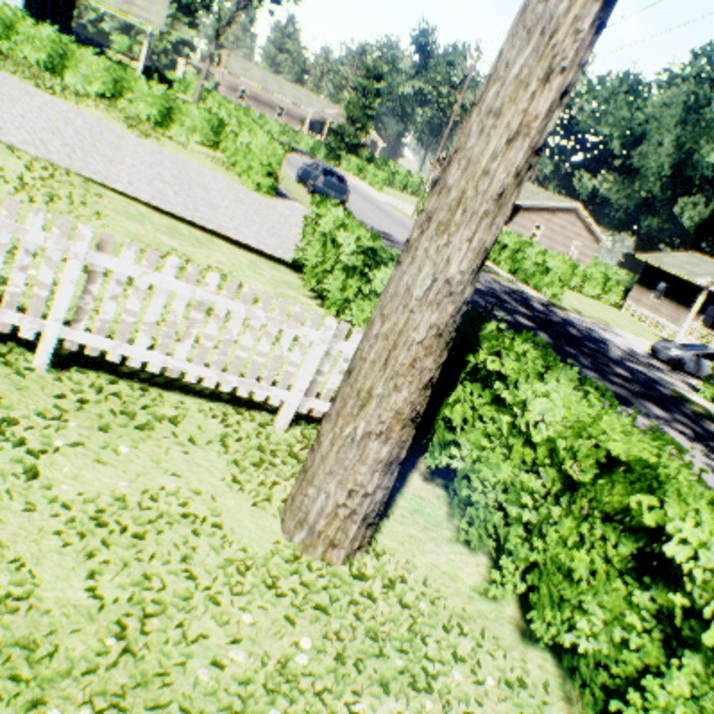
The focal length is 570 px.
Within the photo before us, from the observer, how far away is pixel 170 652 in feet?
12.0

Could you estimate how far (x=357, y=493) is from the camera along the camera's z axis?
4.85 meters

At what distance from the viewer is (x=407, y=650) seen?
4373mm

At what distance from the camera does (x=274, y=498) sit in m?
5.67

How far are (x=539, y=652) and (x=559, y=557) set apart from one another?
1099mm

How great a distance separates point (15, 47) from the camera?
27.7 metres

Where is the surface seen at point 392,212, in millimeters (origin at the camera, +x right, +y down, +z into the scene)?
(2903, -10609, 42719)

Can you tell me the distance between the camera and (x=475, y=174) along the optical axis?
4090 mm

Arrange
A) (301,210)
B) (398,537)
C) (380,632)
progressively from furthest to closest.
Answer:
(301,210), (398,537), (380,632)

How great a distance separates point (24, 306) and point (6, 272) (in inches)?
34.6

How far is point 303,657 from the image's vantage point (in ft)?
13.0

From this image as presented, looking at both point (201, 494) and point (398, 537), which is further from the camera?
point (398, 537)

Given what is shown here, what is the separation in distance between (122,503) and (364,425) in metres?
1.97

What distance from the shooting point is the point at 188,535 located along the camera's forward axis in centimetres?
471

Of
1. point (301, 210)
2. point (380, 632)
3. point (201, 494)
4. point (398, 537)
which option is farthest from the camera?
point (301, 210)

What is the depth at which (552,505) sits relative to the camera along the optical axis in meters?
4.95

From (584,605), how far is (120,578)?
3.45 m

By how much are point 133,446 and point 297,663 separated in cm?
259

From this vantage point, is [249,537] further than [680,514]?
Yes

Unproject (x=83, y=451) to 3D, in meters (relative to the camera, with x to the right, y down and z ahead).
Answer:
(-2.29, 0.82, 5.21)

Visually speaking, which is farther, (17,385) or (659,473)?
(17,385)

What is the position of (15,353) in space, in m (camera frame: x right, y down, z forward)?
(-3.22, -0.01, 6.00)

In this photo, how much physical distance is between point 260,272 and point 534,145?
967 centimetres
